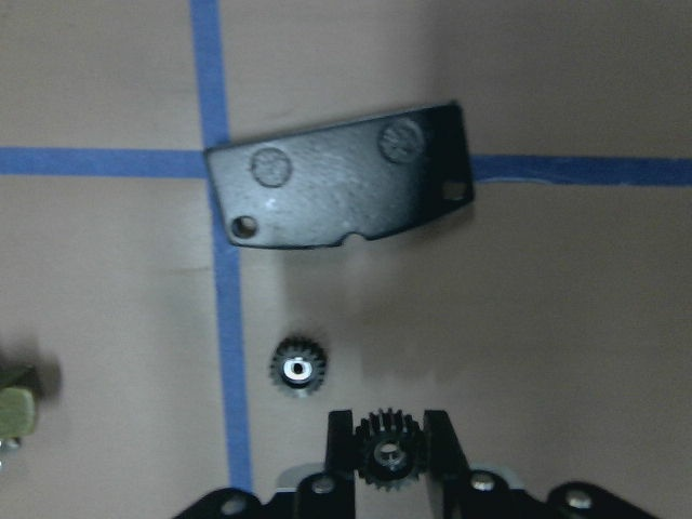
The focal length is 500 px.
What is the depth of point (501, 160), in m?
0.179
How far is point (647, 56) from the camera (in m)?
0.170
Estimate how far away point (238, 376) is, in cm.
20.1
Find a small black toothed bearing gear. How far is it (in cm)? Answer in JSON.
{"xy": [298, 361], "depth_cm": 19.0}
